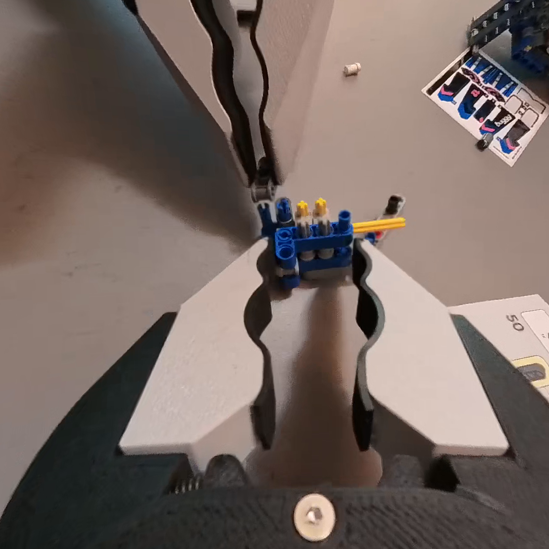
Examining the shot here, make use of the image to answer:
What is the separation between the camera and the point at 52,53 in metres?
0.188

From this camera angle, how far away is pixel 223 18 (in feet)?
0.472

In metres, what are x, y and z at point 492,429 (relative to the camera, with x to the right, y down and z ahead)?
(0.041, 0.029, 0.061)

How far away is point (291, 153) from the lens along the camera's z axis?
132 millimetres

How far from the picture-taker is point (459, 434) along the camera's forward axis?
0.061m

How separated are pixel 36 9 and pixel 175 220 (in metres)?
0.139

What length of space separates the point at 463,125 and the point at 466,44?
0.279 ft

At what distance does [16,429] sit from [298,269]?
0.367 ft

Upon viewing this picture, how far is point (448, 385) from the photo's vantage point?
0.070 meters

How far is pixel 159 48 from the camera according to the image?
0.397 feet

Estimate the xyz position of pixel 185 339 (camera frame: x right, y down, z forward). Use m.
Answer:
(-0.020, 0.016, 0.087)

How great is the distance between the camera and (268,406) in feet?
0.251

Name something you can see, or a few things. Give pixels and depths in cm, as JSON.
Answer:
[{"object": "counter", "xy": [32, 262], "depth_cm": 15.1}, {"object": "blue sub-assembly", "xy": [310, 248], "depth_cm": 14.1}]

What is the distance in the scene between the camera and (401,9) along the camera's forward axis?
25.4cm

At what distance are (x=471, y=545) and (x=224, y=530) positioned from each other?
0.033m
